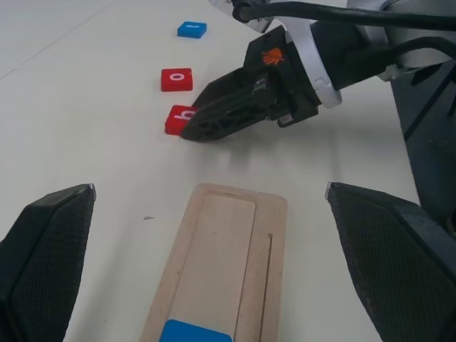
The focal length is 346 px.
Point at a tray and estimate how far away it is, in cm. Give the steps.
Position in the image: (223, 266)
Edge pixels: (162, 277), (280, 285)
Size in the image = sqrt((280 - 162)^2 + (285 - 277)^2) = 118 px
True size: about 6.0 cm
Depth = focal length * true size / size in the image = 346 * 6.0 / 118 = 17.6 cm
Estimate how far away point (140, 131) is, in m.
0.28
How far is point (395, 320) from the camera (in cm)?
7.2
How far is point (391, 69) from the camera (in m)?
0.21
